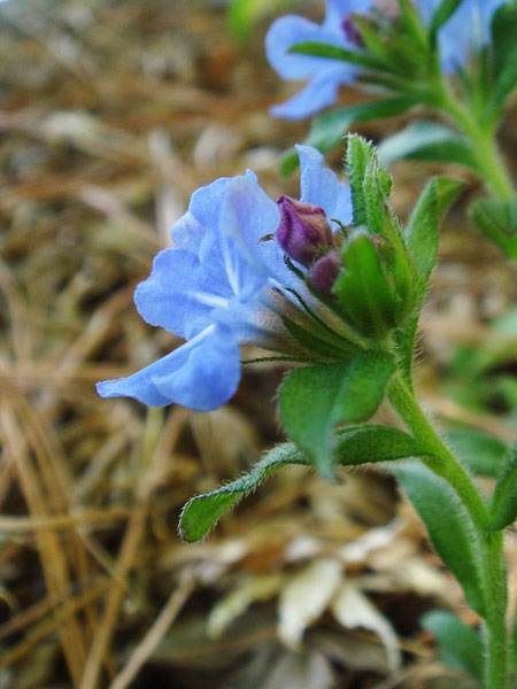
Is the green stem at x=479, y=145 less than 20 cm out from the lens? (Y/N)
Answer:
Y.
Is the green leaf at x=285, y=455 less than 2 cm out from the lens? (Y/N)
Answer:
N.
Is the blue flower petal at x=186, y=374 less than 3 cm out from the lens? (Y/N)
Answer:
N.
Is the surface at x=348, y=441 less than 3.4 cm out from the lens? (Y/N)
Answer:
N.
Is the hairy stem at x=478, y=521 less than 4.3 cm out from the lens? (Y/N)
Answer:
N.
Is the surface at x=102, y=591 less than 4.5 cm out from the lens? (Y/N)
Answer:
N.
